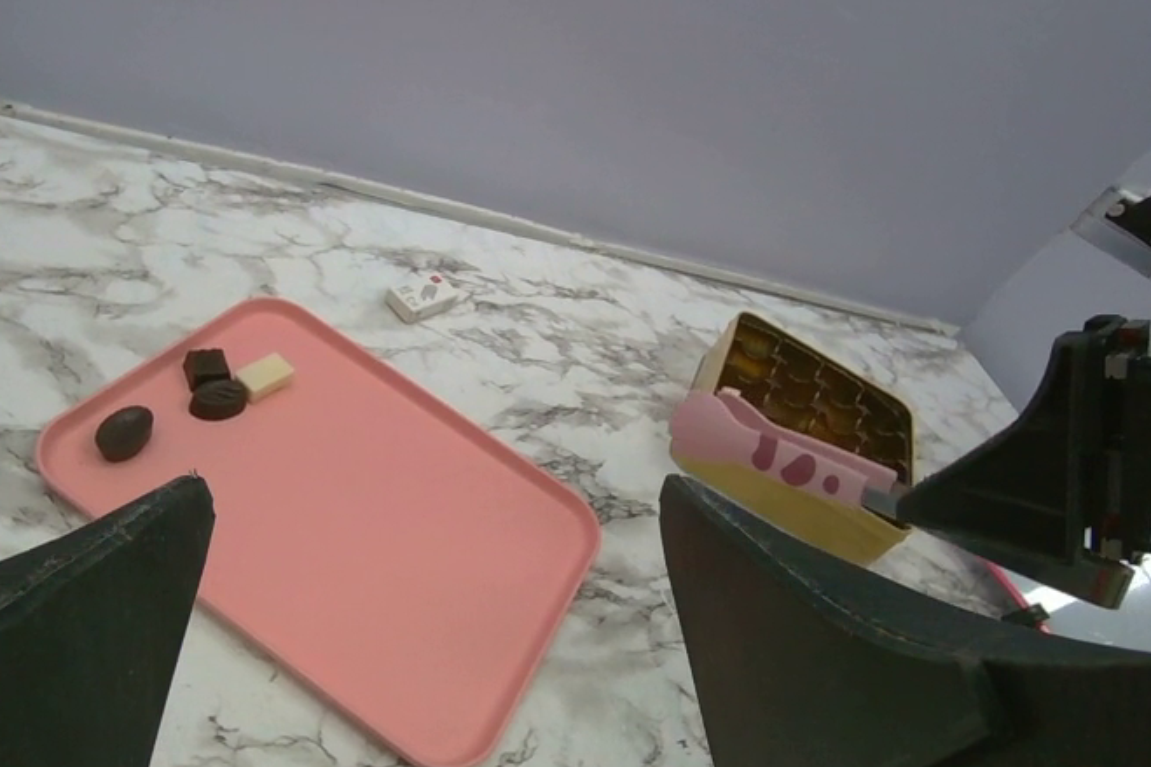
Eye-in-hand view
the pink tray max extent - 12.2 inches.
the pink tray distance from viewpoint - 18.4 inches.
